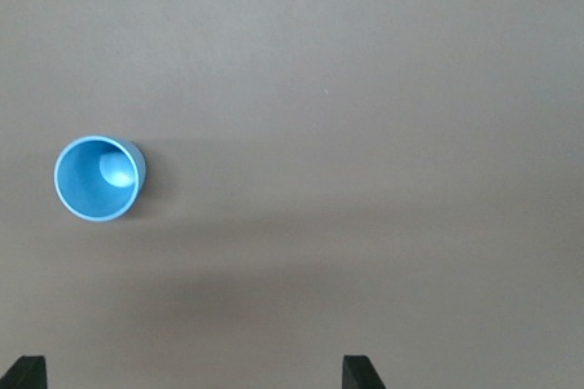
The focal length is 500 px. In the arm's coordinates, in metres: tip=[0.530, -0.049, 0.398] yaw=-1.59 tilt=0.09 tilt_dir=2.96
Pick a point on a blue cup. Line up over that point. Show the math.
Blue cup: pixel (101, 168)
Where the gripper would land: (224, 168)
Gap right in the image ≈ -0.137 m
Gap up in the image ≈ 0.003 m
Image right, in the arm's axes = (cos(yaw), sin(yaw)) = (cos(-1.59), sin(-1.59)) = (-0.019, -1.000)
Image up, in the arm's axes = (-sin(yaw), cos(yaw)) = (1.000, -0.019)
Move = gap right * image right + gap up * image up = -0.137 * (-0.019, -1.000) + 0.003 * (1.000, -0.019) = (0.006, 0.137) m
Goal = tip + move = (0.530, -0.049) + (0.006, 0.137) = (0.536, 0.088) m
Length of the move = sqrt(0.006^2 + 0.137^2) = 0.137 m
Lined up to begin with (within 0.02 m)? 0.137 >= 0.02, so no
